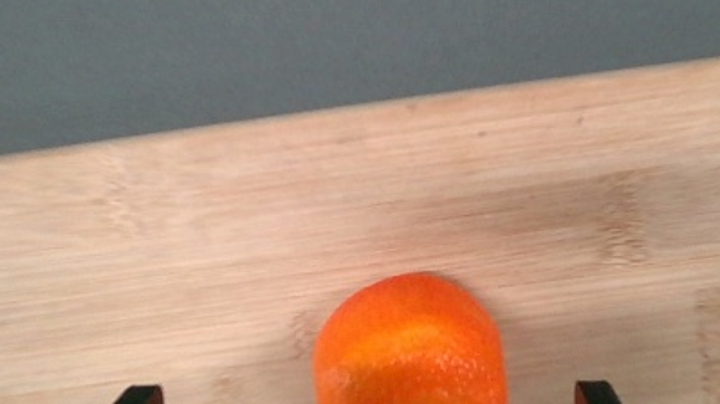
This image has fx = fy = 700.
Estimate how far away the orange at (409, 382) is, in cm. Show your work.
Actual span ≈ 6.0 cm
Edges: (318, 396), (504, 368)
Apparent span = √((504 − 318)² + (396 − 368)²) = 188 px
Depth = focal length × actual span / apparent span = 700 × 6.0 / 188 = 22.3 cm
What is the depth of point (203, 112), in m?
0.26
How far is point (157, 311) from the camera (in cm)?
26.6
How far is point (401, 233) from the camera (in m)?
0.26
